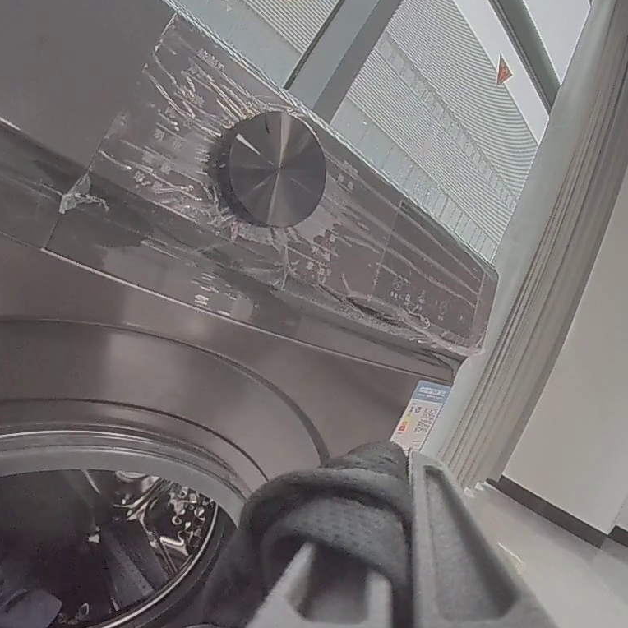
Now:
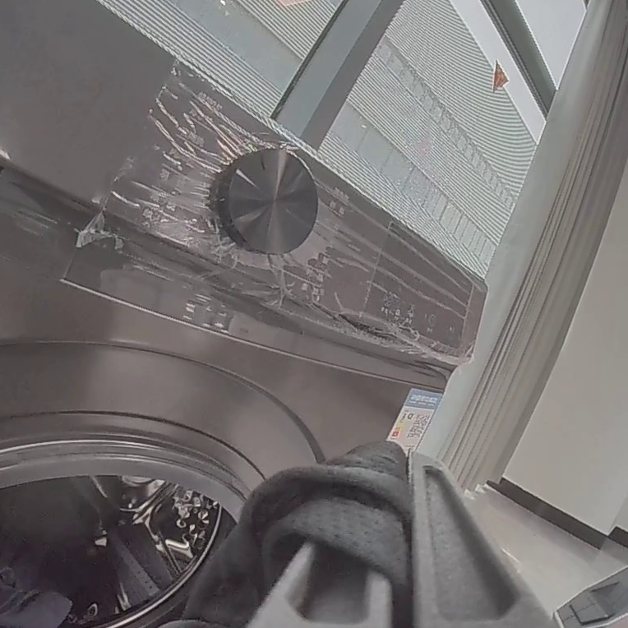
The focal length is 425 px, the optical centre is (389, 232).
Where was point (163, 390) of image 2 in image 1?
[154, 376]
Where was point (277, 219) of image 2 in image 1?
[281, 189]
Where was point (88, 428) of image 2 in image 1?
[71, 417]
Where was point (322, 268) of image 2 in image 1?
[329, 246]
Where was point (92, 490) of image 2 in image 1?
[84, 484]
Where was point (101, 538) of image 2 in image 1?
[94, 535]
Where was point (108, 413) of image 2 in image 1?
[94, 402]
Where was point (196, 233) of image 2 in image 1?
[192, 201]
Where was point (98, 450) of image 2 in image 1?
[82, 441]
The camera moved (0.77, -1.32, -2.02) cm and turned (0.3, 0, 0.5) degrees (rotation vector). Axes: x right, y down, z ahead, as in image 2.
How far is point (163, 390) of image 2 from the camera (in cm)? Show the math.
Same point in image 1: (154, 376)
Lens distortion: too large to triangulate
Estimated depth ≈ 22.6 cm
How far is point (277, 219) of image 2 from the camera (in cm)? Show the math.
Same point in image 1: (281, 189)
Lens distortion: small
With the camera's turn undone = (281, 189) rotated by (-0.3, 0, -0.5) degrees = (281, 192)
Parallax in y = 192 − 219 = -27 px
Pixels from centre = 192 − 232 = -40 px
Depth = (focal length × move down − pixels from centre × move ahead) ÷ parallax = (425 × (-1.32) − (-40) × (-2.02)) ÷ (-27) = (-561 − 80.8) ÷ (-27) = -641.8 ÷ (-27) = 23.8 cm
